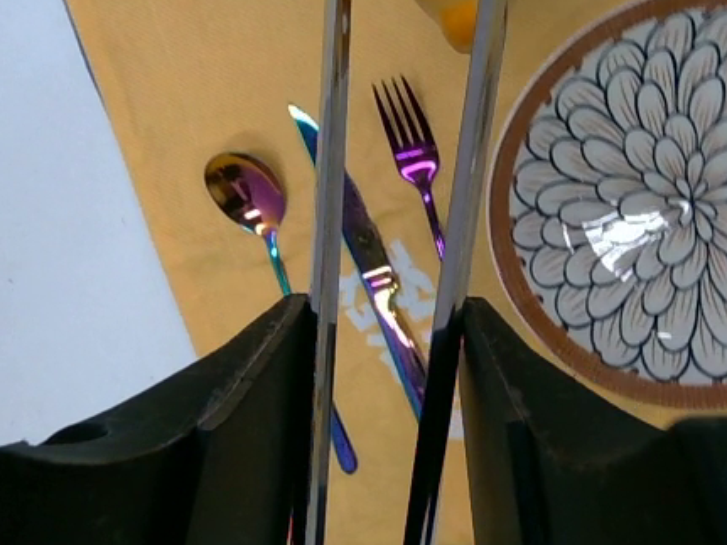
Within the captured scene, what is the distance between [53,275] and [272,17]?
8.41 inches

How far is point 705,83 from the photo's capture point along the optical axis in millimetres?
304

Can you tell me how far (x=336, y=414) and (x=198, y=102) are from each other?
0.20 meters

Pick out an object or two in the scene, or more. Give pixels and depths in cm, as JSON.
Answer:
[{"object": "spoon", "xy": [242, 191], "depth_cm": 35.5}, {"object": "plate", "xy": [506, 179], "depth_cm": 32.0}]

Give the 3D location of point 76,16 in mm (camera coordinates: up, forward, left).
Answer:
(144, 371, 160)

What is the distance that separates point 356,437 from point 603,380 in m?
0.15

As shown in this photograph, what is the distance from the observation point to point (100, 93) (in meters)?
0.38

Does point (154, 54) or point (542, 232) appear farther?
point (154, 54)

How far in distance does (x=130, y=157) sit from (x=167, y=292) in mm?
83

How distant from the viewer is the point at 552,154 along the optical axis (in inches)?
12.79

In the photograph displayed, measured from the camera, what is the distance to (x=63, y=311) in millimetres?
430

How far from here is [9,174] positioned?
411 millimetres

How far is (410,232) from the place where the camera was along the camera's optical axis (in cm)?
36.5

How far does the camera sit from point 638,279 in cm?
34.0

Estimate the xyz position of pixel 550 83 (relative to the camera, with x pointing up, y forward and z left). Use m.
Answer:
(0.089, 0.302, -0.089)

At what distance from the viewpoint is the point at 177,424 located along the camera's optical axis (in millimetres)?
80

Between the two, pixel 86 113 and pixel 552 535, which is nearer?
pixel 552 535

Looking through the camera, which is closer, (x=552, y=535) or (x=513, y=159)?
(x=552, y=535)
